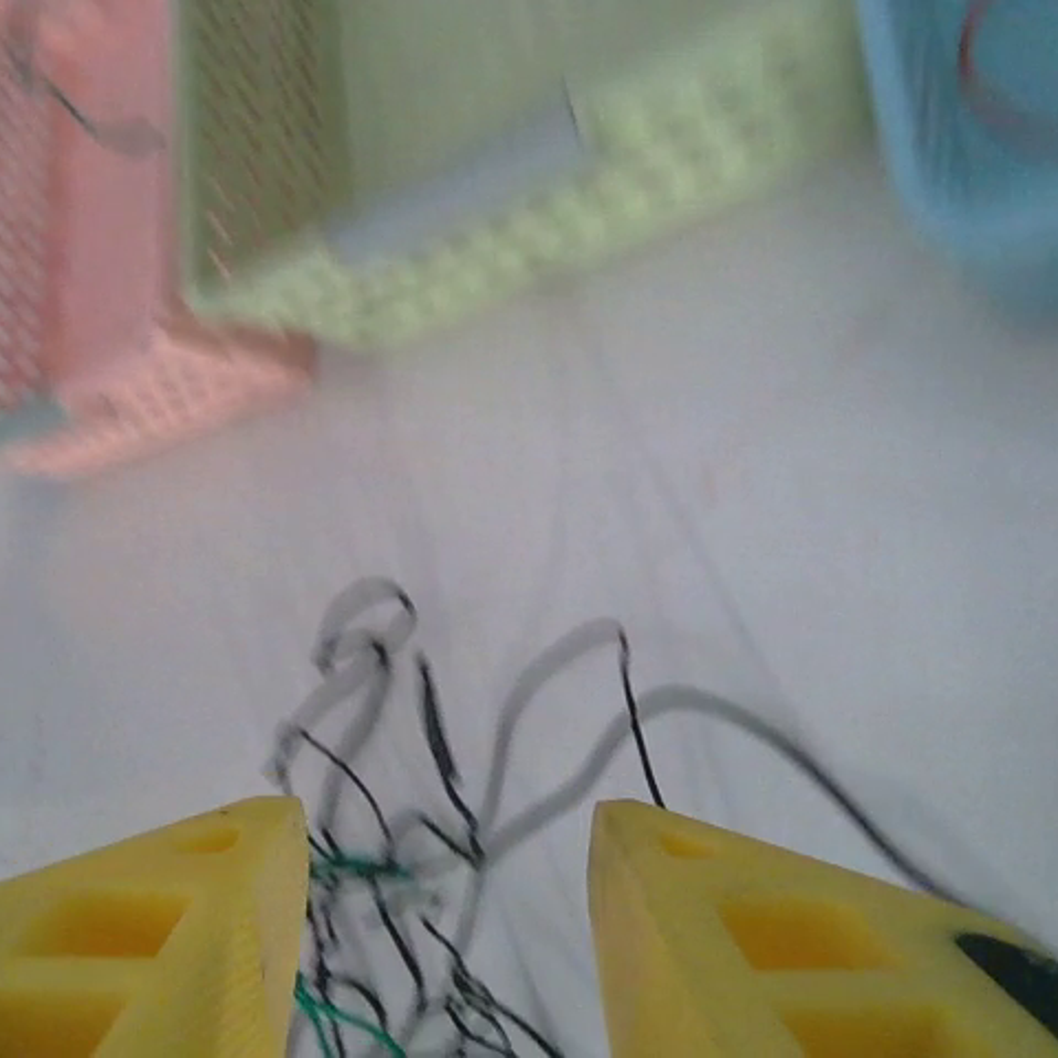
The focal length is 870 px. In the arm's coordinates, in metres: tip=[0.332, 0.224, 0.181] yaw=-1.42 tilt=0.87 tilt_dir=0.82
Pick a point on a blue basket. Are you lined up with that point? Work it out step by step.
Blue basket: at (1017, 155)
Where the gripper would land if it went straight down: (828, 750)
Gap right in the picture ~ 0.056 m
Gap up in the picture ~ 0.145 m
Picture right, in the arm's axes = (cos(yaw), sin(yaw)) = (cos(-1.42), sin(-1.42)) = (0.150, -0.989)
Picture up, in the arm's axes = (-sin(yaw), cos(yaw)) = (0.989, 0.150)
Move = gap right * picture right + gap up * picture up = 0.056 * (0.150, -0.989) + 0.145 * (0.989, 0.150) = (0.152, -0.034) m
New position = tip + move = (0.332, 0.224) + (0.152, -0.034) = (0.484, 0.190) m
Length of the move = sqrt(0.152**2 + (-0.034)**2) = 0.156 m
Lined up (within 0.02 m)? 0.156 >= 0.02, so no
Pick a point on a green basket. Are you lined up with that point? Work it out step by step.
Green basket: at (400, 159)
Where the gripper would land if it went straight down: (828, 750)
Gap right in the picture ~ -0.140 m
Gap up in the picture ~ 0.221 m
Picture right, in the arm's axes = (cos(yaw), sin(yaw)) = (cos(-1.42), sin(-1.42)) = (0.150, -0.989)
Picture up, in the arm's axes = (-sin(yaw), cos(yaw)) = (0.989, 0.150)
Move = gap right * picture right + gap up * picture up = -0.140 * (0.150, -0.989) + 0.221 * (0.989, 0.150) = (0.198, 0.172) m
New position = tip + move = (0.332, 0.224) + (0.198, 0.172) = (0.530, 0.396) m
Length of the move = sqrt(0.198**2 + 0.172**2) = 0.262 m
Lined up (within 0.02 m)? 0.262 >= 0.02, so no
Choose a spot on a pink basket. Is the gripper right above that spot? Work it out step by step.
Pink basket: at (120, 358)
Where the gripper would land if it went straight down: (828, 750)
Gap right in the picture ~ -0.205 m
Gap up in the picture ~ 0.129 m
Picture right, in the arm's axes = (cos(yaw), sin(yaw)) = (cos(-1.42), sin(-1.42)) = (0.150, -0.989)
Picture up, in the arm's axes = (-sin(yaw), cos(yaw)) = (0.989, 0.150)
Move = gap right * picture right + gap up * picture up = -0.205 * (0.150, -0.989) + 0.129 * (0.989, 0.150) = (0.097, 0.222) m
New position = tip + move = (0.332, 0.224) + (0.097, 0.222) = (0.429, 0.446) m
Length of the move = sqrt(0.097**2 + 0.222**2) = 0.242 m
Lined up (within 0.02 m)? 0.242 >= 0.02, so no
